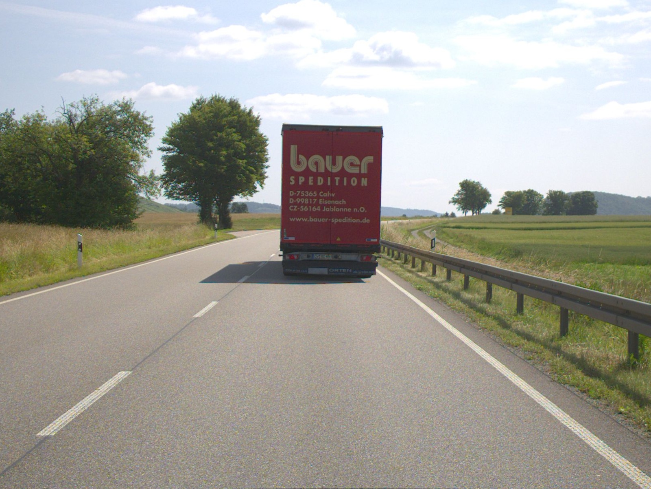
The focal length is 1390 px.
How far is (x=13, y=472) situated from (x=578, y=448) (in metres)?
3.71

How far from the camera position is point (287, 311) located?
23.1m

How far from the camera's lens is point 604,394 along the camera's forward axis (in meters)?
12.3

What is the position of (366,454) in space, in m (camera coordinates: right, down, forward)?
(0.27, 1.37, 9.12)

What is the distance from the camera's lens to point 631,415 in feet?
36.1

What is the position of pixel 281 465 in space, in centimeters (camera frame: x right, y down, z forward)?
(-28, 139, 883)

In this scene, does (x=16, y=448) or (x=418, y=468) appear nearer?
(x=418, y=468)

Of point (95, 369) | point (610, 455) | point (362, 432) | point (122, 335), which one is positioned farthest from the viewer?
point (122, 335)

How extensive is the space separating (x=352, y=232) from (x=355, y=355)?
1888 cm

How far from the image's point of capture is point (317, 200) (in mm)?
34527

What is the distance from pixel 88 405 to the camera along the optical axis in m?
11.3

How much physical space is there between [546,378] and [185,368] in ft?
11.9

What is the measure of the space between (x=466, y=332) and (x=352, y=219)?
15404mm

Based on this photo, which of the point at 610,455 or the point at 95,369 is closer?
the point at 610,455

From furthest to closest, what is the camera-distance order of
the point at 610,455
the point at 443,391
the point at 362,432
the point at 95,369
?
the point at 95,369 > the point at 443,391 > the point at 362,432 > the point at 610,455

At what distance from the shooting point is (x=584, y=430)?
10314 mm

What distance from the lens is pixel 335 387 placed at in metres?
12.7

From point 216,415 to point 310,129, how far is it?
23.9 meters

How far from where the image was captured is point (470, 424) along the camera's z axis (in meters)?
10.6

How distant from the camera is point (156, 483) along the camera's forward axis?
816 cm

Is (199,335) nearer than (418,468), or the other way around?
(418,468)

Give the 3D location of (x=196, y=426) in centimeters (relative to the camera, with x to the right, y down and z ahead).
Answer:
(-95, 133, 1034)

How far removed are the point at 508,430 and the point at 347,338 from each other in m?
7.86
